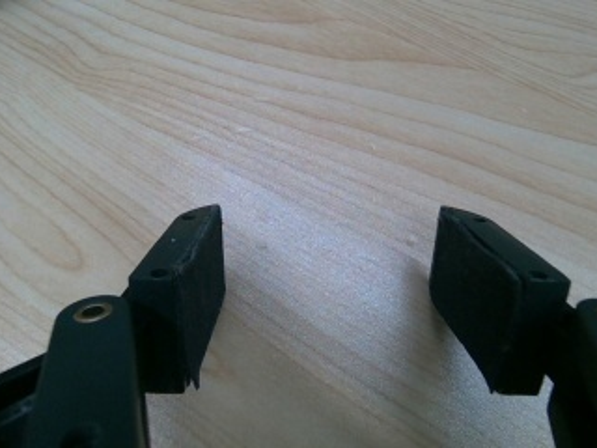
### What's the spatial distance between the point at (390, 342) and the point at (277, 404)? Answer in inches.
1.2

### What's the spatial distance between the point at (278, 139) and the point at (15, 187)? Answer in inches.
3.2

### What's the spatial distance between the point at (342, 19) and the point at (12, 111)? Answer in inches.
5.0

